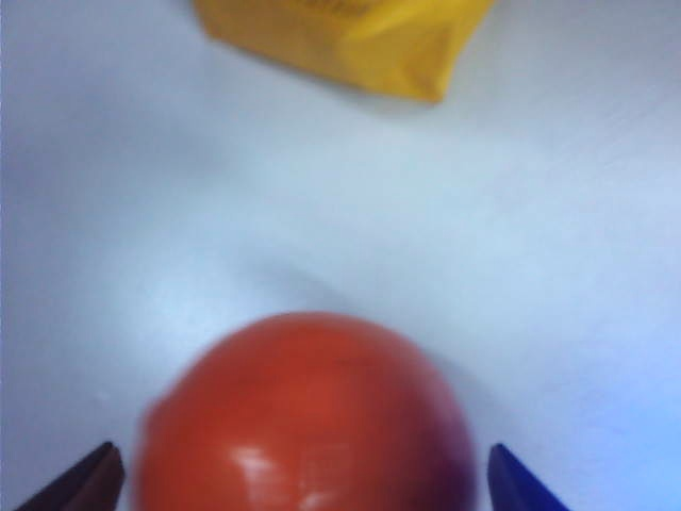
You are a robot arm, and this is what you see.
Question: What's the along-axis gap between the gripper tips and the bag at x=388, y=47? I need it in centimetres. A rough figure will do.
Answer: Approximately 10 cm.

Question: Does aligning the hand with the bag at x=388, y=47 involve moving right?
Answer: Yep.

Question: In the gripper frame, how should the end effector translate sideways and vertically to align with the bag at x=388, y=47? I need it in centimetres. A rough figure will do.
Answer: Right: 2 cm, up: 6 cm.

